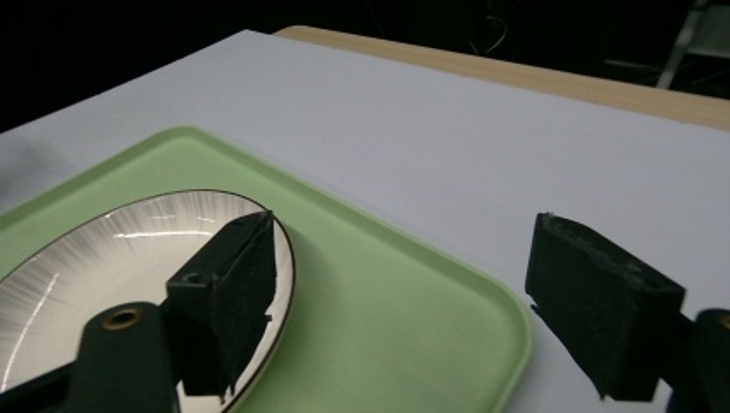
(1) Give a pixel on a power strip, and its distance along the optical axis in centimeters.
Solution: No power strip in this image.
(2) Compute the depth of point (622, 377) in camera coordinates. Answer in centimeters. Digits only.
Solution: 7
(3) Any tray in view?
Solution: Yes.
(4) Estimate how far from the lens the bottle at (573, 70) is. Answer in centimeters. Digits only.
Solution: No bottle visible.
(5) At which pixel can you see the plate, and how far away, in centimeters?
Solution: (105, 258), 25 cm
